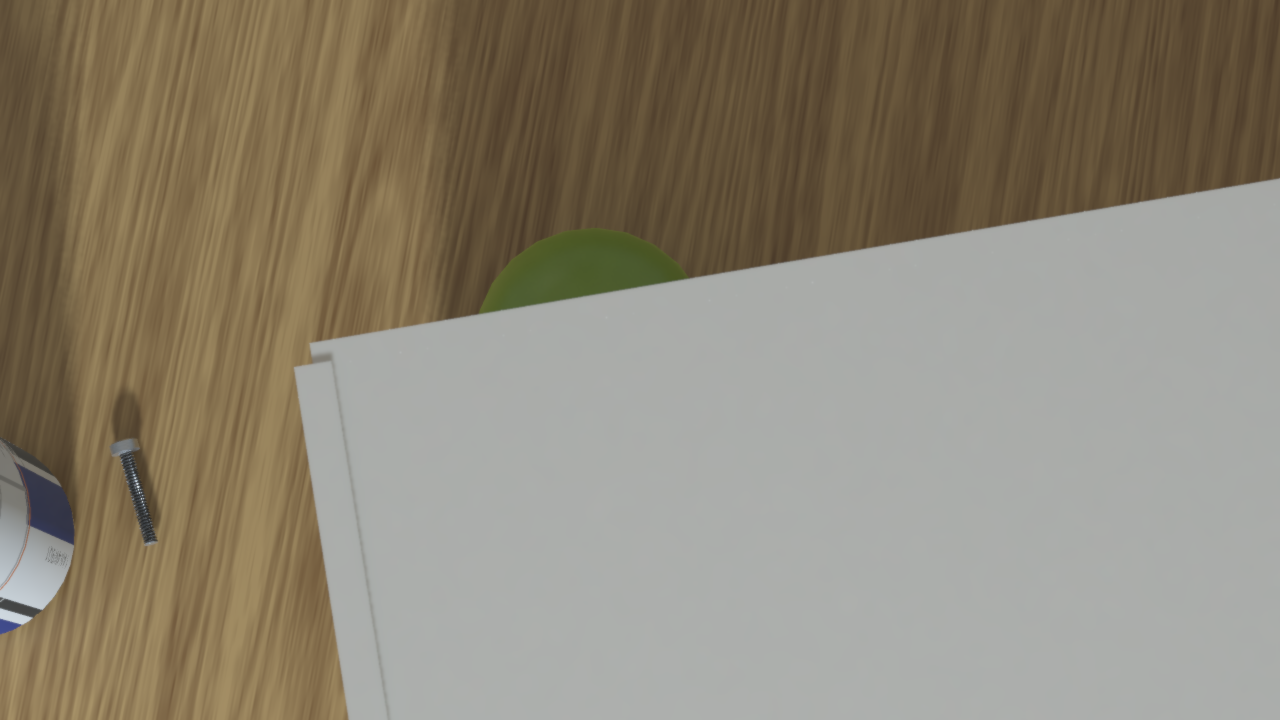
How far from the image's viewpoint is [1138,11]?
2.524 feet

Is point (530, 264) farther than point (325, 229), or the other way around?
point (325, 229)

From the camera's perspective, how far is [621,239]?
0.715m

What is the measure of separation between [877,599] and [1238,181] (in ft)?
1.157

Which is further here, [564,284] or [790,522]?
[564,284]

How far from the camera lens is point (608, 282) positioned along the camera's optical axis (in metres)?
0.702

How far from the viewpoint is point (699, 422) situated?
1.471ft

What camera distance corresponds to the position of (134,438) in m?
0.746

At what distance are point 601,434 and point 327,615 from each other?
0.311 meters

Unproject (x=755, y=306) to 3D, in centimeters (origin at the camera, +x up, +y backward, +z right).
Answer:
(0.9, -45.1, 1.9)

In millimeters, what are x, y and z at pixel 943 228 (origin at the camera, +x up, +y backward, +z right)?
(36, -760, 82)

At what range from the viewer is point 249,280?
2.486 feet

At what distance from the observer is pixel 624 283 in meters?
0.703

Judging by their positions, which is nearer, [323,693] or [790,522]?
[790,522]

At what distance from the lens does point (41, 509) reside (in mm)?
702

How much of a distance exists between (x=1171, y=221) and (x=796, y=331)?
0.208 feet

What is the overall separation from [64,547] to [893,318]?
0.342m
